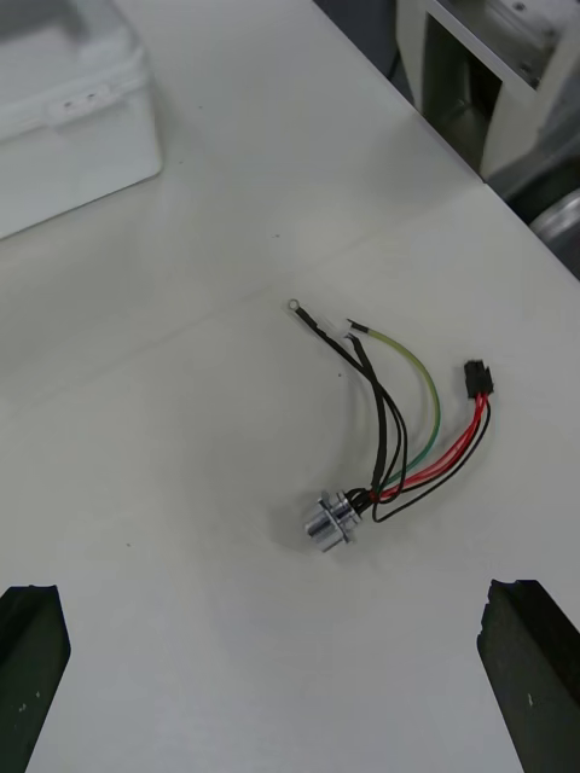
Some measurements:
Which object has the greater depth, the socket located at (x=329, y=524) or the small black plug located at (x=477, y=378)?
The small black plug.
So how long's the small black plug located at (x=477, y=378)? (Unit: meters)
0.026 m.
